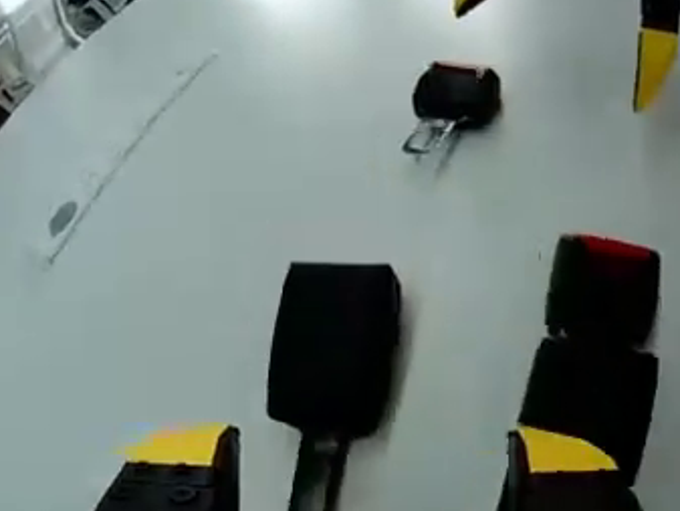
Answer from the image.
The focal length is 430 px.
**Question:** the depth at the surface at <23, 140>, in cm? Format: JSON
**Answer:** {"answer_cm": 49.2}

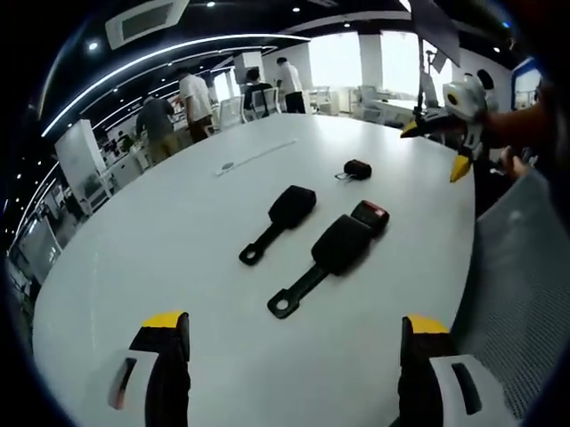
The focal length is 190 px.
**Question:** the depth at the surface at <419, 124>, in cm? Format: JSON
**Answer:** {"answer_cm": 24.9}

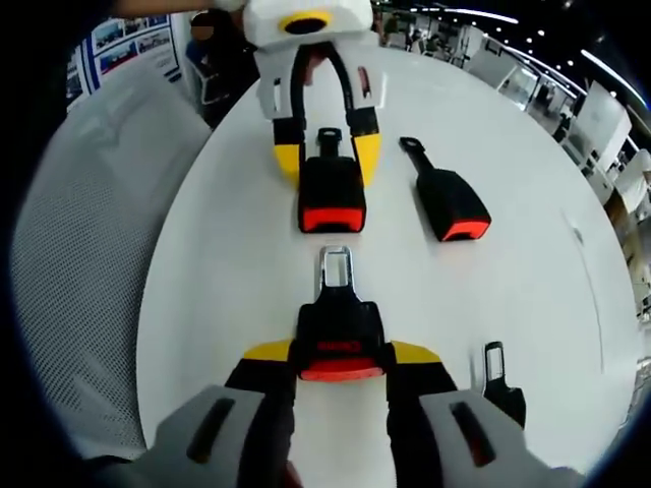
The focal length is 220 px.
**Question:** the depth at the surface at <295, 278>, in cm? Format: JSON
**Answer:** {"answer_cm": 15.1}

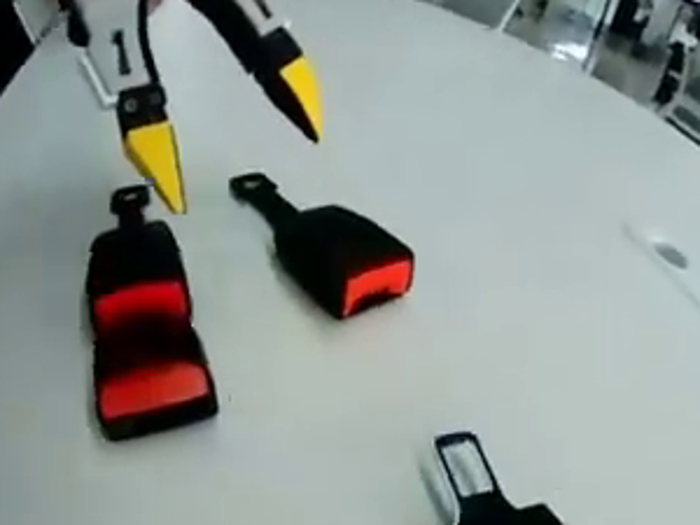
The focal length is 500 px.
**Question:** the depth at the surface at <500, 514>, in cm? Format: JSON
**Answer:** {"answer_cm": 15.9}

